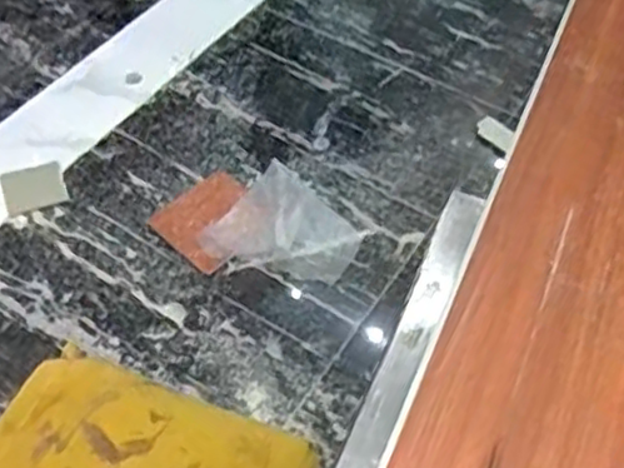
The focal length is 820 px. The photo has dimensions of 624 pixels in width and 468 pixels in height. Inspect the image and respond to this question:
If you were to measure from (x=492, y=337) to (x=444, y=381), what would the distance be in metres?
0.04

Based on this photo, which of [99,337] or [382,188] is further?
[382,188]

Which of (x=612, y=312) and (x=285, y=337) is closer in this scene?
(x=612, y=312)

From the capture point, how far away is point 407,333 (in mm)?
514

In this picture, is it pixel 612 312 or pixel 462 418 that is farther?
pixel 612 312

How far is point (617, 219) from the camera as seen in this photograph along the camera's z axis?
58.1 cm

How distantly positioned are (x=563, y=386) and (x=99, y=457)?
0.28 m

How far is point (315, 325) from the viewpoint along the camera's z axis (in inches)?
33.63

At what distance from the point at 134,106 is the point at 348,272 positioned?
379 mm

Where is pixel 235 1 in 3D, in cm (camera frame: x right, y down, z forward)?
(-11.2, -34.1, 120.4)

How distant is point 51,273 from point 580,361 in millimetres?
585

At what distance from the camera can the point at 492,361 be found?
1.633 ft

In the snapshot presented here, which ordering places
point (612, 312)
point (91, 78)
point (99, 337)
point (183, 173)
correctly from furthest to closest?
1. point (91, 78)
2. point (183, 173)
3. point (99, 337)
4. point (612, 312)

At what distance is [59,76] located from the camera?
1100 millimetres

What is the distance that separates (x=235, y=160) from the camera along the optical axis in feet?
3.29

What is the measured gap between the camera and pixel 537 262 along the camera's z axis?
54.7 cm

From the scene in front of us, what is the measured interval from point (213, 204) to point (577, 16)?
435mm

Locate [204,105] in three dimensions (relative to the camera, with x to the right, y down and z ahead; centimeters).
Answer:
(-14.1, -16.8, 107.5)

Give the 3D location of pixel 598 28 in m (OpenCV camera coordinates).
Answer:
(0.261, -0.187, 0.758)

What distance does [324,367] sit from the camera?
823mm

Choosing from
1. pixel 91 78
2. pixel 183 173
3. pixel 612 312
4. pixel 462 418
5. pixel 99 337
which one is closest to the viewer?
pixel 462 418

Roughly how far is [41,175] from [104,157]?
0.256 feet

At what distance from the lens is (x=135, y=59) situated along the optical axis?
1.12 m
